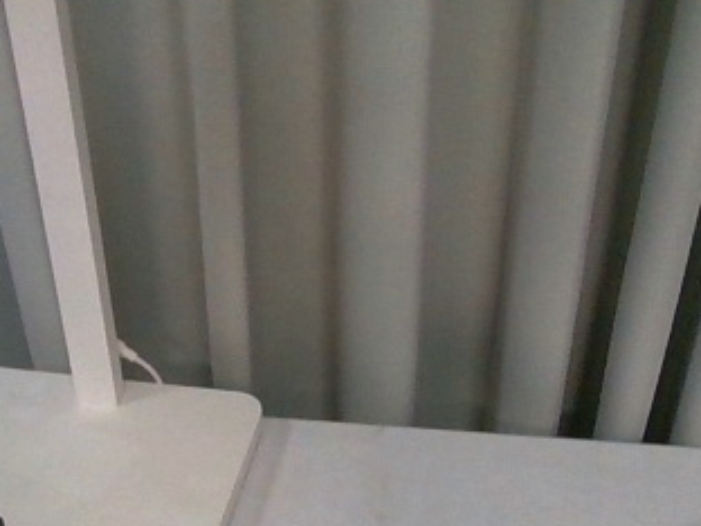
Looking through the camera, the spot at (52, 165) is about 48 cm away.
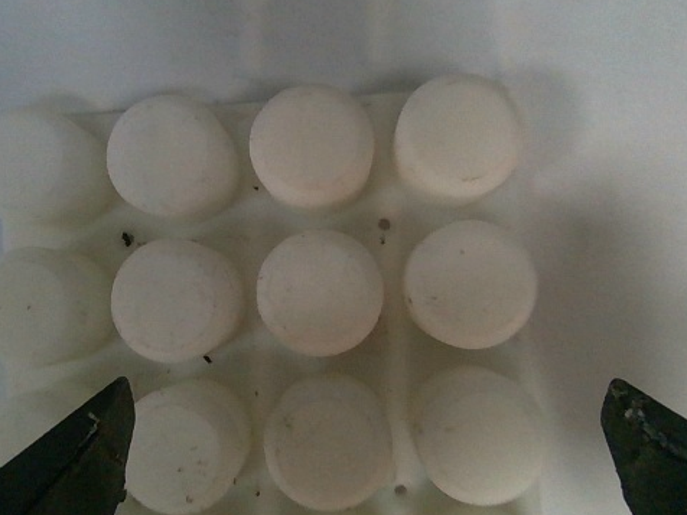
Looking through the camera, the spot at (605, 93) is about 15 cm away.
